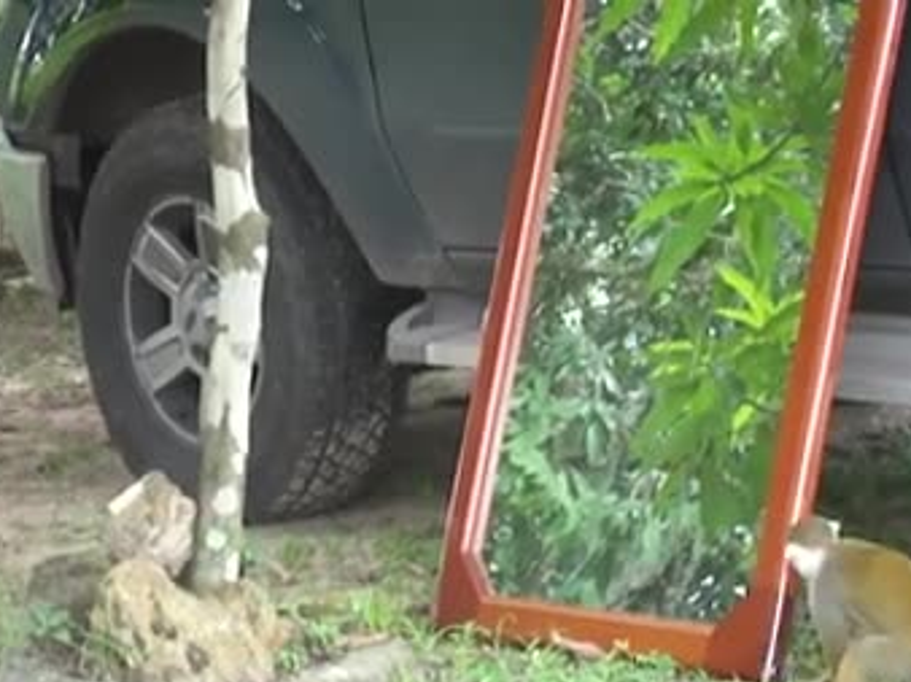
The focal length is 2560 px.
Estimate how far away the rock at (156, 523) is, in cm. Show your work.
Opposite edges: (163, 472), (163, 567)
Actual size: about 15.2 cm
Size in the image = 567 - 472 = 95 px
Distance from the camera = focal length * actual size / size in the image = 2560 * 15.2 / 95 = 409.6 cm
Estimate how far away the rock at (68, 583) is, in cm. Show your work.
Opposite edges: (102, 547), (74, 618)
Actual size: about 12.5 cm
Size in the image = sqrt((102 - 74)^2 + (618 - 547)^2) = 76 px
Distance from the camera = focal length * actual size / size in the image = 2560 * 12.5 / 76 = 421.1 cm
